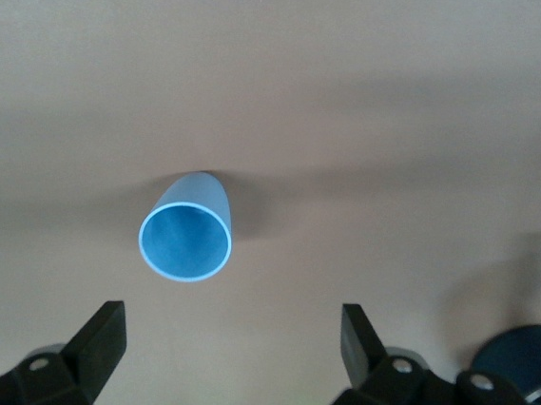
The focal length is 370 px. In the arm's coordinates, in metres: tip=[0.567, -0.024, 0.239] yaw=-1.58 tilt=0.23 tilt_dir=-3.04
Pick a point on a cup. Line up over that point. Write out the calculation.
Cup: pixel (185, 231)
Where the gripper would land: (242, 156)
Offset right in the image: about -0.060 m
Offset up in the image: about -0.070 m
Image right, in the arm's axes = (cos(yaw), sin(yaw)) = (cos(-1.58), sin(-1.58)) = (-0.009, -1.000)
Image up, in the arm's axes = (-sin(yaw), cos(yaw)) = (1.000, -0.009)
Move = offset right * image right + offset up * image up = -0.060 * (-0.009, -1.000) + (-0.070) * (1.000, -0.009) = (-0.069, 0.061) m
New position = tip + move = (0.567, -0.024) + (-0.069, 0.061) = (0.498, 0.037) m
Length of the move = sqrt((-0.069)^2 + 0.061^2) = 0.092 m
Already lined up (within 0.02 m)? 0.092 >= 0.02, so no
